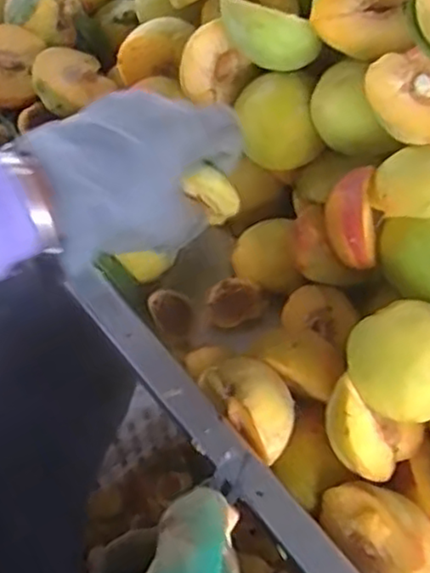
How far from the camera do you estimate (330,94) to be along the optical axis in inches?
15.95

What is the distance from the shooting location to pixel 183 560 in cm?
27.0

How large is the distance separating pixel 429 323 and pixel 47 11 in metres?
0.385

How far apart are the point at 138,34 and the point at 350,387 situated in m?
0.297

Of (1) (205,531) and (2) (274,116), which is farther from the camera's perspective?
(2) (274,116)

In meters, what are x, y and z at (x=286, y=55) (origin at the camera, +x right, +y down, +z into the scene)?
(0.045, -0.144, 0.422)

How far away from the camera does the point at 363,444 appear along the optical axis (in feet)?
1.115

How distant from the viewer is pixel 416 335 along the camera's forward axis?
13.22 inches

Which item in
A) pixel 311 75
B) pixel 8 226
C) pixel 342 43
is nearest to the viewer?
pixel 8 226

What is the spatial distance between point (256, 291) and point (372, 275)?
78mm

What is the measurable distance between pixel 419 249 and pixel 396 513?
140 millimetres

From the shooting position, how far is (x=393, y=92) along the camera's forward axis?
1.197ft

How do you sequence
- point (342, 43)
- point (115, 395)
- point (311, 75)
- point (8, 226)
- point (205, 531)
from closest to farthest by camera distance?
point (205, 531) → point (8, 226) → point (342, 43) → point (311, 75) → point (115, 395)

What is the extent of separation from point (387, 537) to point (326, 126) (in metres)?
0.236

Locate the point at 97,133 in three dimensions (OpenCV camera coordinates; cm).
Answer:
(-6.2, -8.0, 35.6)

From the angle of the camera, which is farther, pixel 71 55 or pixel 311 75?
pixel 71 55

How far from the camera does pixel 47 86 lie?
50.2 cm

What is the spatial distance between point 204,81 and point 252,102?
4.5cm

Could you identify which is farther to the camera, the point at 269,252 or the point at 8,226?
the point at 269,252

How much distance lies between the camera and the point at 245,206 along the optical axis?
478 millimetres

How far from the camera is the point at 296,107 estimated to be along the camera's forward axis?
1.397 ft

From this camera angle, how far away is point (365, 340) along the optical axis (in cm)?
34.8

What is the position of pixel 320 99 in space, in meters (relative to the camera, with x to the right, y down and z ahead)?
(0.064, -0.113, 0.409)
